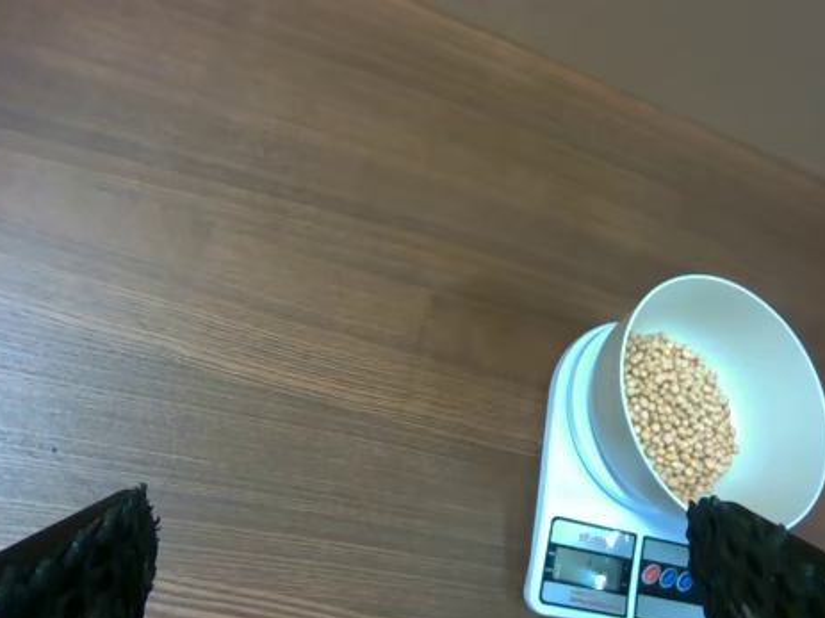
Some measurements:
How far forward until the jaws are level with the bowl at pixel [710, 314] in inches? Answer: The forward distance from the fingertips along the tool axis to the bowl is 12.0 inches.
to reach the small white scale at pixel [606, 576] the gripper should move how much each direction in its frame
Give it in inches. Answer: From the current fingertip position, the small white scale is reached by moving 4.5 inches to the right, 9.9 inches down and 8.0 inches forward.
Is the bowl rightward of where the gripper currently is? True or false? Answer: True
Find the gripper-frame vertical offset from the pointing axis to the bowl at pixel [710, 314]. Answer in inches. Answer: For the arm to point straight at the bowl at pixel [710, 314], its up/down shift in gripper coordinates is 4.1 inches down.
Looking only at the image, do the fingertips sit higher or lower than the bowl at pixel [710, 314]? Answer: The fingertips are lower in the image.
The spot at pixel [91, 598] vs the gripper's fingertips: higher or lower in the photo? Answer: The spot at pixel [91, 598] is lower in the photo.
